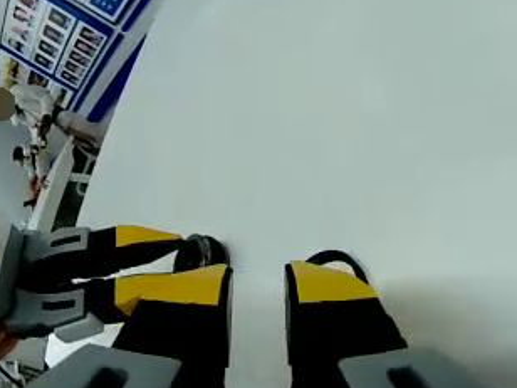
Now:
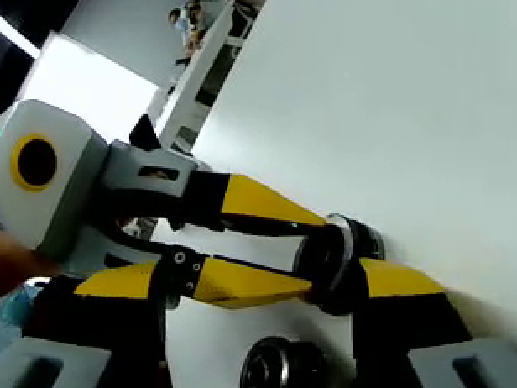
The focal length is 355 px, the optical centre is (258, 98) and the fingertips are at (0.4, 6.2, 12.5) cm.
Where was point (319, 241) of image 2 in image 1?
[185, 253]
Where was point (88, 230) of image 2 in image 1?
[22, 293]
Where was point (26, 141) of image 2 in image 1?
out of view
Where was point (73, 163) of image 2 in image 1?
[5, 239]
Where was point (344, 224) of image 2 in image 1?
[200, 240]
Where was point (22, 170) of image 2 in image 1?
out of view
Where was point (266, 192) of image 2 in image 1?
[143, 230]
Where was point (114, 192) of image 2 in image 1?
[35, 262]
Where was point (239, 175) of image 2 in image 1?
[121, 226]
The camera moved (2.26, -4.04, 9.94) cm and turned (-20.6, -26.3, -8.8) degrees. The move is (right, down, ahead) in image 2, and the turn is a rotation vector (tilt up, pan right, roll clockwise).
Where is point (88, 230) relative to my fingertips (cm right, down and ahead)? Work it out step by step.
Match in image 1: (22, 293)
Lens distortion: too large to triangulate
Estimated depth ≈ 16.2 cm
Right of the camera ≈ -9.0 cm
Down from the camera ≈ 7.0 cm
From the fingertips = (right, down, depth) − fingertips = (-9.0, 7.0, 16.2) − (0.4, 6.2, 12.5) = (-9.4, 0.8, 3.7) cm
Between the fingers? no
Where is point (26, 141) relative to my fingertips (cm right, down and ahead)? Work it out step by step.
Match in image 1: out of view, so can't triangulate
Estimated depth ≈ 13.7 cm
Right of the camera ≈ -10.7 cm
Down from the camera ≈ 2.0 cm
From the fingertips = (right, down, depth) − fingertips = (-10.7, 2.0, 13.7) − (0.4, 6.2, 12.5) = (-11.1, -4.2, 1.2) cm
Between the fingers? no
